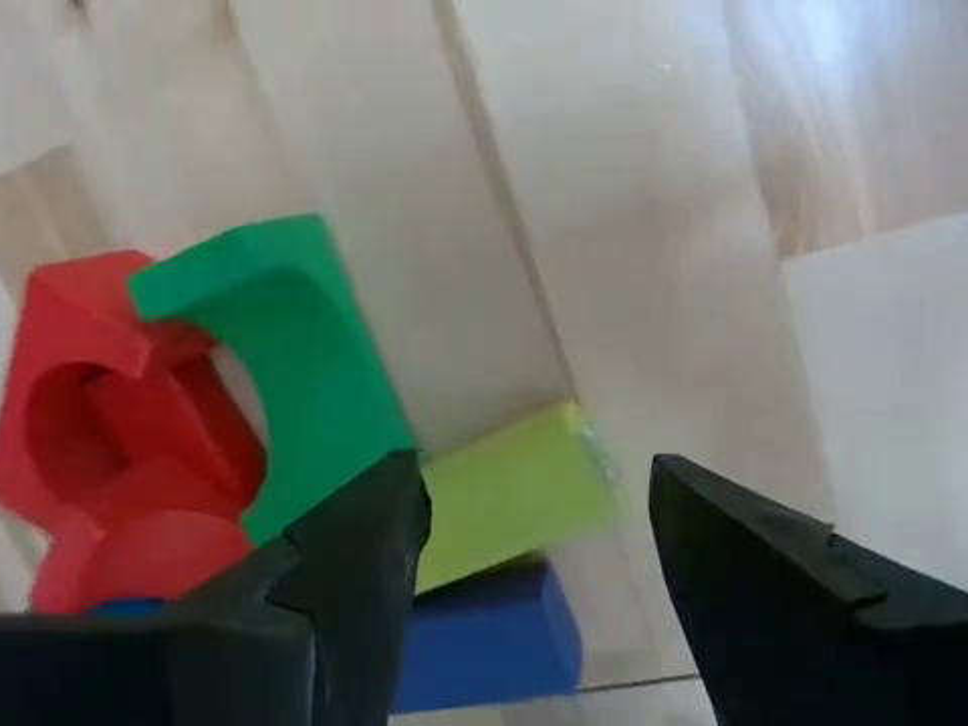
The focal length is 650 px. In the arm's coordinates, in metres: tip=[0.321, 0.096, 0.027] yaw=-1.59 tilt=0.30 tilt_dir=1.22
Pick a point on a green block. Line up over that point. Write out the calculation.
Green block: at (519, 491)
Going straight down, the gripper lands at: (562, 433)
Offset right in the image ≈ -0.008 m
Offset up in the image ≈ -0.012 m
Image right, in the arm's axes = (cos(yaw), sin(yaw)) = (cos(-1.59), sin(-1.59)) = (-0.019, -1.000)
Image up, in the arm's axes = (-sin(yaw), cos(yaw)) = (1.000, -0.019)
Move = offset right × image right + offset up × image up = -0.008 × (-0.019, -1.000) + (-0.012) × (1.000, -0.019) = (-0.012, 0.008) m
Target = tip + move = (0.321, 0.096) + (-0.012, 0.008) = (0.309, 0.104) m
Length of the move = √((-0.012)² + 0.008²) = 0.014 m
Already lined up (within 0.02 m)? 0.014 < 0.02, so yes
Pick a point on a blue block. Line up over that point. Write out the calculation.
Blue block: at (493, 636)
Going straight down, the gripper lands at: (562, 433)
Offset right in the image ≈ -0.013 m
Offset up in the image ≈ -0.049 m
Image right, in the arm's axes = (cos(yaw), sin(yaw)) = (cos(-1.59), sin(-1.59)) = (-0.019, -1.000)
Image up, in the arm's axes = (-sin(yaw), cos(yaw)) = (1.000, -0.019)
Move = offset right × image right + offset up × image up = -0.013 × (-0.019, -1.000) + (-0.049) × (1.000, -0.019) = (-0.049, 0.014) m
Target = tip + move = (0.321, 0.096) + (-0.049, 0.014) = (0.272, 0.110) m
Length of the move = √((-0.049)² + 0.014²) = 0.051 m
Already lined up (within 0.02 m)? 0.051 ≥ 0.02, so no
